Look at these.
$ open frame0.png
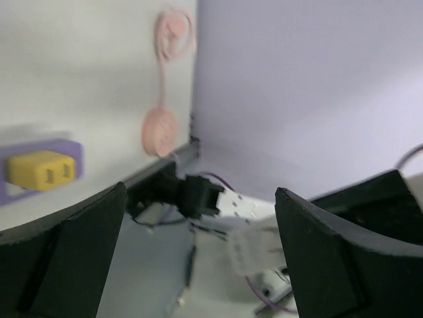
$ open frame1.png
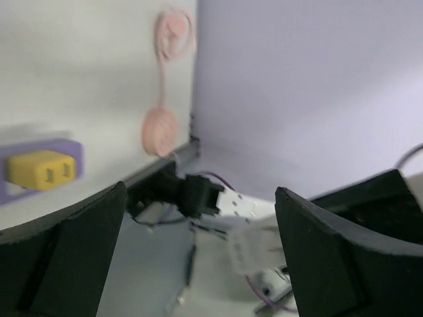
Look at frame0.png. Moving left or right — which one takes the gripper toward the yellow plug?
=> left
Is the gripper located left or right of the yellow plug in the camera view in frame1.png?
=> right
